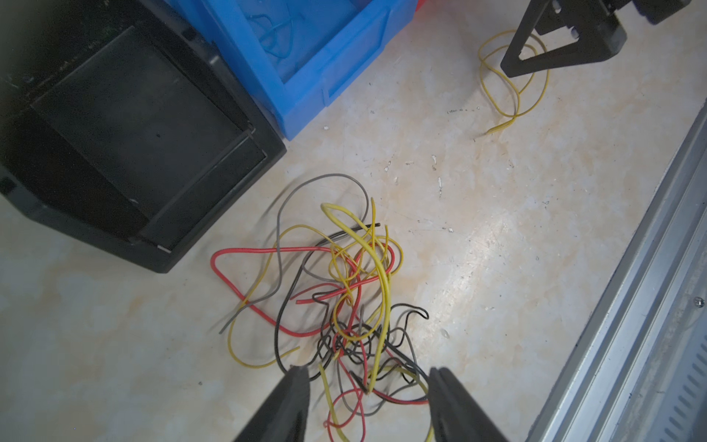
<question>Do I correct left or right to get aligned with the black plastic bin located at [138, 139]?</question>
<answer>left</answer>
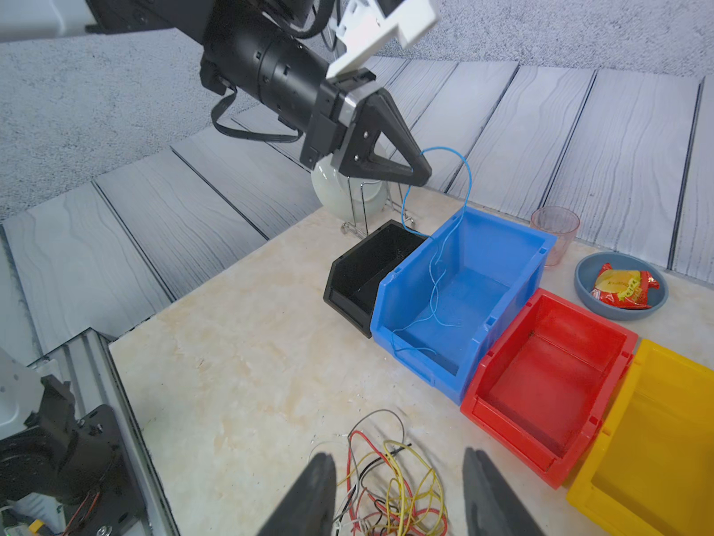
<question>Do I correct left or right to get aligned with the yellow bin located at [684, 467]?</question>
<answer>right</answer>
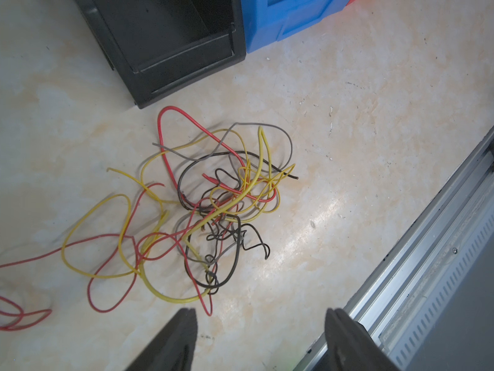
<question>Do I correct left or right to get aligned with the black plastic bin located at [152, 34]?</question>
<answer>left</answer>
